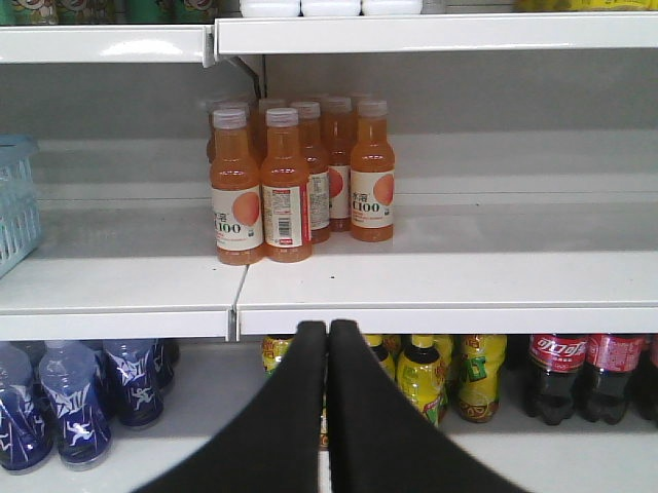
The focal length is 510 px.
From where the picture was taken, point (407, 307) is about 22 inches away.
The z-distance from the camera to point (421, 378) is 27 inches.
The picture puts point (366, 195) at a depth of 28 inches.
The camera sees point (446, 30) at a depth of 18 inches.
